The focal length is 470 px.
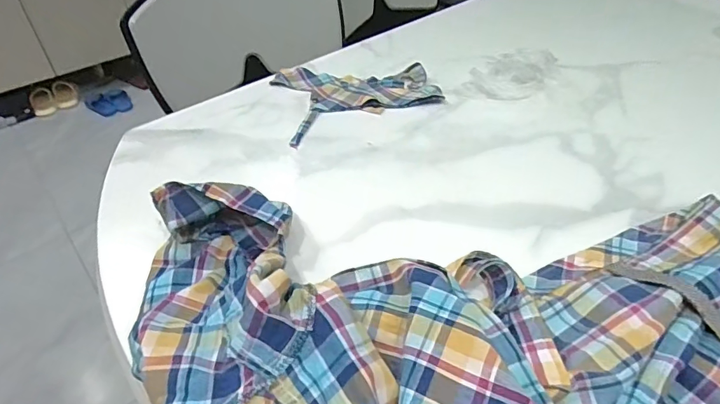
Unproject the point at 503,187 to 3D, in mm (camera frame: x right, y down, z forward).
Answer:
(166, -17, 543)

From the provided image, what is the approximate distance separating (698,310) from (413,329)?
0.812 feet

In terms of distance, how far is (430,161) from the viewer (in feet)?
1.95

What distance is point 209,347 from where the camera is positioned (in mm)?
330

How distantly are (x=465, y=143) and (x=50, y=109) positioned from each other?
7.384 ft

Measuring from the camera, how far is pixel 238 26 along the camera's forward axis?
909mm

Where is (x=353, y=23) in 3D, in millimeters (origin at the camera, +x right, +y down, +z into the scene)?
(-17, -447, 1172)

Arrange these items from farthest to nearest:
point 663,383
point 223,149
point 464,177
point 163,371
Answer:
point 223,149, point 464,177, point 663,383, point 163,371

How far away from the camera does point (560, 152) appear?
59.6 centimetres

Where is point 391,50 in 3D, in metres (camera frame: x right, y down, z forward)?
(0.057, -0.275, 0.848)

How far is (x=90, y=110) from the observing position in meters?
2.17

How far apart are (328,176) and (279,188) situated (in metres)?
0.06

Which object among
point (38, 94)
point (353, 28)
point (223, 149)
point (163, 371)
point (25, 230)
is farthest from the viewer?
point (38, 94)

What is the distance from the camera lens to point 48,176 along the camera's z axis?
1814 millimetres

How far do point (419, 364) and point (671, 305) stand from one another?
22.7 centimetres

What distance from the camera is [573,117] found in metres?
0.65

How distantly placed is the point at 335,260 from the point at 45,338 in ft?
3.83

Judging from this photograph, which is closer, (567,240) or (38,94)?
(567,240)

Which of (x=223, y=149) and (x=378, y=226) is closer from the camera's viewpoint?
(x=378, y=226)

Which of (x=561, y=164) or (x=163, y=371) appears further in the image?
(x=561, y=164)

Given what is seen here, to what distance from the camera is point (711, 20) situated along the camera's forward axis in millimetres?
848

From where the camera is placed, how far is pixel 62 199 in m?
1.78

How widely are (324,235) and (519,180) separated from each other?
23.9 cm
